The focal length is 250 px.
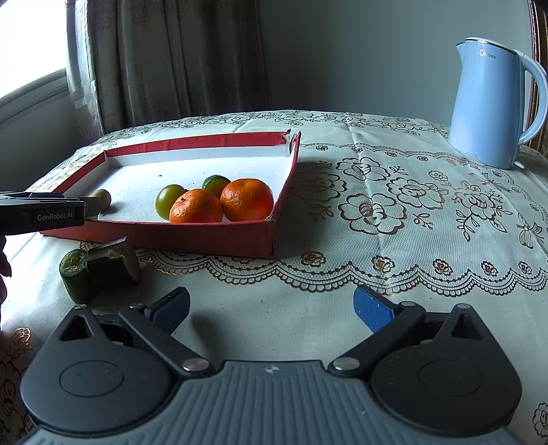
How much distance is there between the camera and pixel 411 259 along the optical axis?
172 mm

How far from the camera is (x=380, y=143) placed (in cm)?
36.9

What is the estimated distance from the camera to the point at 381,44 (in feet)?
2.515

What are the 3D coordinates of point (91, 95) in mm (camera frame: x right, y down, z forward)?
(-566, -419, 581)

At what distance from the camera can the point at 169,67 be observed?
0.739 m

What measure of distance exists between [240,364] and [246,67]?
1323 mm

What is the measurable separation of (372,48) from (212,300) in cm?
110.5

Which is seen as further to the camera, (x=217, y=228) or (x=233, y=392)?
(x=217, y=228)

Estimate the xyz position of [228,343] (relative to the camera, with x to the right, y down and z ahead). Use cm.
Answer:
(-2.5, 6.7, 13.7)

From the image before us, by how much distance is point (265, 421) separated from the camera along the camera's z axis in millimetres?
39

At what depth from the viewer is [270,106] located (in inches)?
48.38

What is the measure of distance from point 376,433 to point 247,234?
15.0cm

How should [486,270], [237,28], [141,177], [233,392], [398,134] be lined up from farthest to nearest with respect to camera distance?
[237,28] → [398,134] → [141,177] → [486,270] → [233,392]

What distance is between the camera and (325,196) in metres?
0.249

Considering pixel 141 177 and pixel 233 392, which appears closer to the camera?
pixel 233 392

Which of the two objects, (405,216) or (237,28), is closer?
(405,216)

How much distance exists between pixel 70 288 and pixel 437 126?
2.271ft

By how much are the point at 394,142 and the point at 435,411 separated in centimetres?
42.3

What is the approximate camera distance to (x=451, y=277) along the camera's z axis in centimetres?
15.7

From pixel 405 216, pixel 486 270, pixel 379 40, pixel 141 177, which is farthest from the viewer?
pixel 379 40

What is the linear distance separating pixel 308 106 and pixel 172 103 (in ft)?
2.084

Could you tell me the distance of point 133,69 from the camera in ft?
1.994

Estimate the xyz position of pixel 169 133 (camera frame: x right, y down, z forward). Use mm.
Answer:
(-214, -199, 487)
